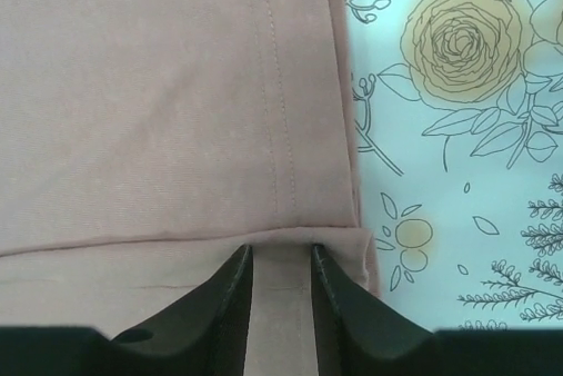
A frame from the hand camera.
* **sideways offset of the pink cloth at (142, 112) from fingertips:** left by 2.0 in
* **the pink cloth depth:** 6.4 in
